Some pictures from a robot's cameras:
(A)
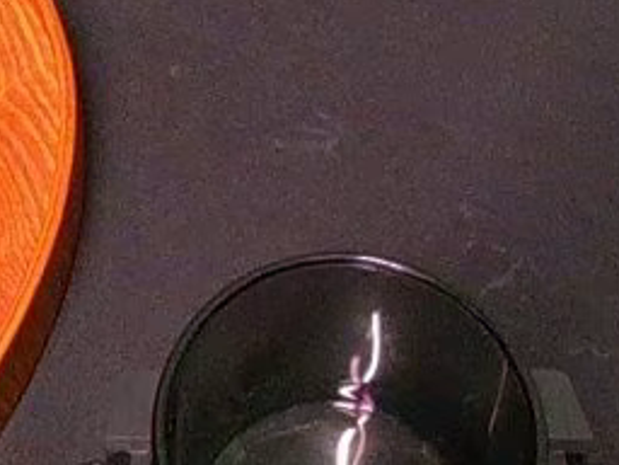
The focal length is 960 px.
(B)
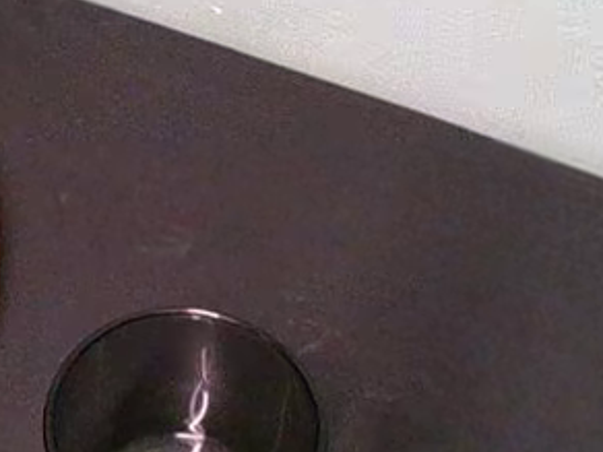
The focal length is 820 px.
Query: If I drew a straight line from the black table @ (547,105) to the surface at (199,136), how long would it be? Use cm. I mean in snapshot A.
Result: 10.4 centimeters
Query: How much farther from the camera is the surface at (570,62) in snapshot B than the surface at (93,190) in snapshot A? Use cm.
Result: 8.4 centimeters
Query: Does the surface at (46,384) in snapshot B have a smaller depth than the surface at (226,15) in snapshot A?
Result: yes
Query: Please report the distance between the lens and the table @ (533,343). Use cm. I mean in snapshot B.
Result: 29.0 centimeters
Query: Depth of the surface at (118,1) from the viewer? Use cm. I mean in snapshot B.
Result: 42.7 centimeters
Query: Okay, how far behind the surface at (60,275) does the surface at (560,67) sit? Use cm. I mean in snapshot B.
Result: 6.4 centimeters
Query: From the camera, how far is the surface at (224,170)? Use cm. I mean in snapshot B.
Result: 33.6 centimeters
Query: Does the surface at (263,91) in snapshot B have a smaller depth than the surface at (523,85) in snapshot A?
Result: no
